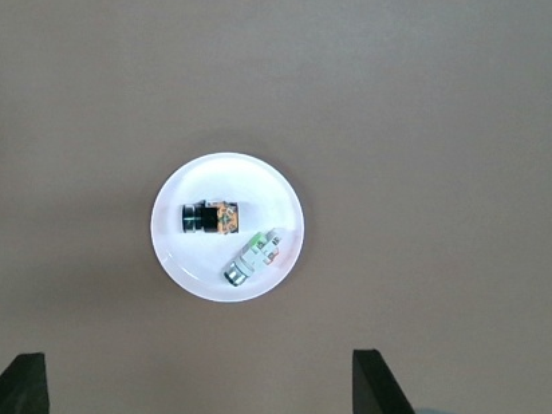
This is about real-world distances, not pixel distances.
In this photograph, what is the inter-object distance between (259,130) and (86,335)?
34.4cm

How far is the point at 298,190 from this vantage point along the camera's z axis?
639 mm

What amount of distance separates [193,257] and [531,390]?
0.466m

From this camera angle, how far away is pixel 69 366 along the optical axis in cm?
66.8

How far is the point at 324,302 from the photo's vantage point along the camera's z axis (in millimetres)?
669

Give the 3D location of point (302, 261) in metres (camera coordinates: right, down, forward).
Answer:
(0.031, 0.068, 0.657)

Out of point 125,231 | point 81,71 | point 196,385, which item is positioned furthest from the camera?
point 196,385

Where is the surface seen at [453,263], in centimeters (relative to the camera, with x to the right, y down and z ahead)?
(21.9, 6.9, 66.7)

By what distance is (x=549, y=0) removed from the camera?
0.610m

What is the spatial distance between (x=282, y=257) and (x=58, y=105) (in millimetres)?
328

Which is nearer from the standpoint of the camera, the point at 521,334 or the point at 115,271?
the point at 115,271

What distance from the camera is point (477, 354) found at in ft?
2.275

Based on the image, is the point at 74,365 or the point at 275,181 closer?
the point at 275,181

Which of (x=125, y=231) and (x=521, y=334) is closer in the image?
(x=125, y=231)

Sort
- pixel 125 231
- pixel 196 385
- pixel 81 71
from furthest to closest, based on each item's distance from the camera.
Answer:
pixel 196 385 → pixel 125 231 → pixel 81 71

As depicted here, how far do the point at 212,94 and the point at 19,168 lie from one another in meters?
0.256

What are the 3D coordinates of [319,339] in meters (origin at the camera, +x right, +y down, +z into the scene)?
(0.054, 0.168, 0.678)

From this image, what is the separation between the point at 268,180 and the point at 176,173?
111 mm

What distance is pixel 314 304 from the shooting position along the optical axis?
0.669m

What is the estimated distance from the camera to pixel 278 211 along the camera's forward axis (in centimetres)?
63.8

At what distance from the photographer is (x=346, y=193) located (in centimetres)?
64.3

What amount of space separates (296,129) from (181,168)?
0.146m

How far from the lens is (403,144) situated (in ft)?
2.081
